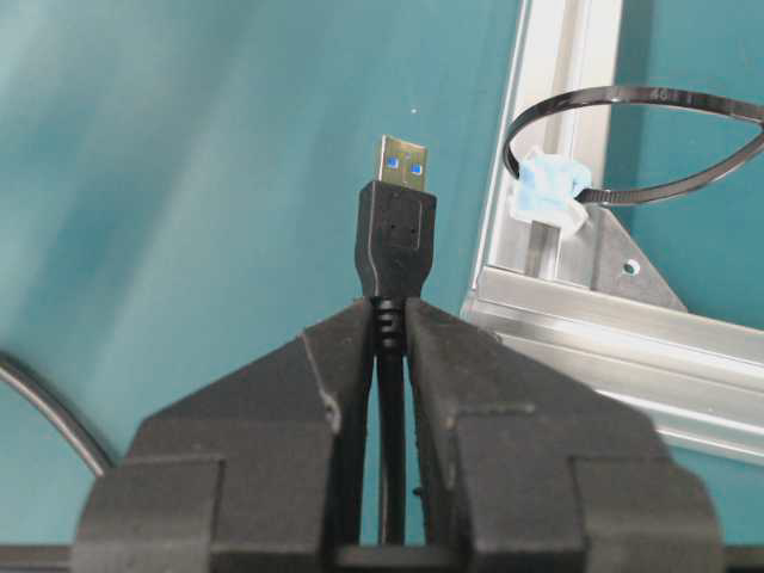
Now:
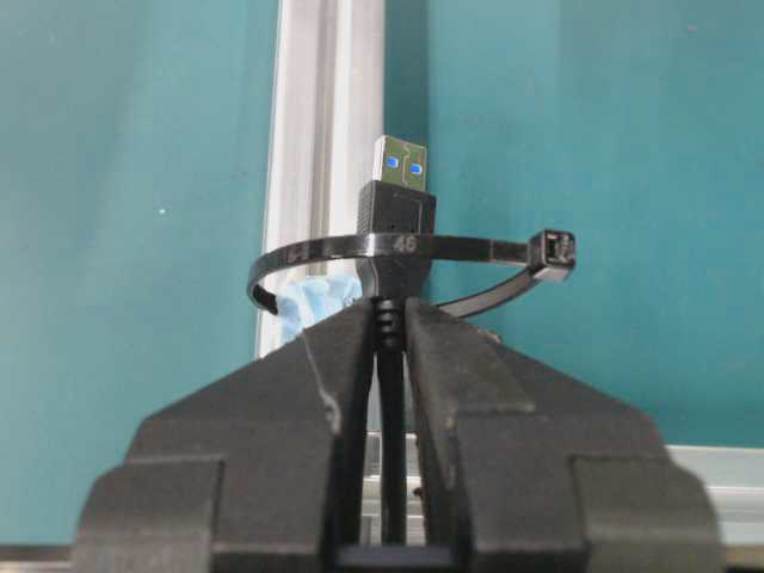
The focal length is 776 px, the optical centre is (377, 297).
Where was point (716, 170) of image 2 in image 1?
out of view
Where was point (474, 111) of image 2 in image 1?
[692, 64]
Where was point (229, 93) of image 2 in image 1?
[478, 25]
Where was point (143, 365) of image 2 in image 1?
hidden
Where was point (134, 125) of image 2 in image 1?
[398, 41]
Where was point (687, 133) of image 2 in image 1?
out of view
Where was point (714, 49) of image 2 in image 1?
out of view
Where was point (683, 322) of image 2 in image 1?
out of view
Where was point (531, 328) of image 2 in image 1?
[727, 251]
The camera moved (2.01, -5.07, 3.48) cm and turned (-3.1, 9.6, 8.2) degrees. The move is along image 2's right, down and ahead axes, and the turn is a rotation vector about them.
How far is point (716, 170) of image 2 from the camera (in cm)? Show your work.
Match in image 1: out of view, so can't triangulate
Depth ≈ 25.8 cm
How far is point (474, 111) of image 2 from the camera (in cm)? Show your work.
Match in image 1: (692, 64)
Lens distortion: small
Without the rotation = (692, 64) rotated by (3.1, -9.6, -8.2) degrees = (516, -3)
Shift in y = -3 − 111 = -114 px
Pixels from centre = -3 − 297 = -300 px
Depth = (focal length × move down − pixels from centre × move ahead) / shift = (776 × (-5.07) − (-300) × 3.48) / (-114) = (-3934.32 − (-1044)) / (-114) = -2890.32 / (-114) = 25.4 cm
